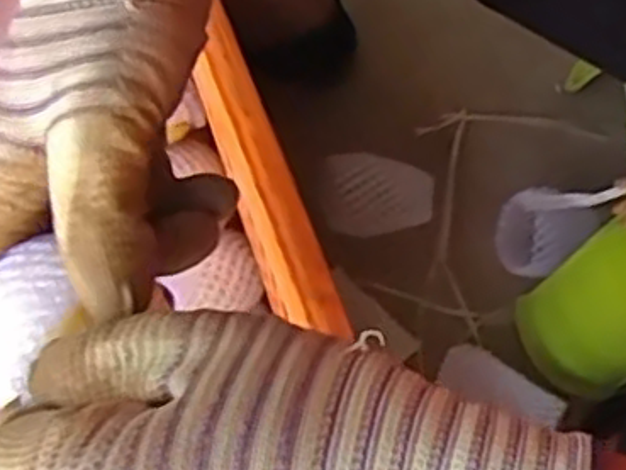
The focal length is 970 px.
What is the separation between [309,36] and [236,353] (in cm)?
50.5

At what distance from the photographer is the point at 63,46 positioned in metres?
0.265

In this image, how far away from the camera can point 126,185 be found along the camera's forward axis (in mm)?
262

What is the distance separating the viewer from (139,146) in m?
0.264

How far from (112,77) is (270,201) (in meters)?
0.142

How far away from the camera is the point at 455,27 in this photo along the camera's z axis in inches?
29.55

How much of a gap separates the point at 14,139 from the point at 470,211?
0.477 metres

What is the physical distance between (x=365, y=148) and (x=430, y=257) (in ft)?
0.315

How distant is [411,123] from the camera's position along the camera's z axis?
2.390ft

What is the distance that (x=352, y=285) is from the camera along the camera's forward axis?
697 millimetres

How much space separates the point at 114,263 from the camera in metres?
0.263

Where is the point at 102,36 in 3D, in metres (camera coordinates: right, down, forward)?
(-0.056, -0.054, 0.263)

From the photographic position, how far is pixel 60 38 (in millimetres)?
266

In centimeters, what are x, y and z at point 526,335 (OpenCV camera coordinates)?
(15.1, 7.0, 67.3)

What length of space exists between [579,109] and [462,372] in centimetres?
22.9

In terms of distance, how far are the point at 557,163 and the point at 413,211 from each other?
0.122 metres

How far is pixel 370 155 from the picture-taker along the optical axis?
0.690 metres

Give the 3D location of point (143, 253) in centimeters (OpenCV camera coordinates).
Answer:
(-4.6, 0.5, 26.6)
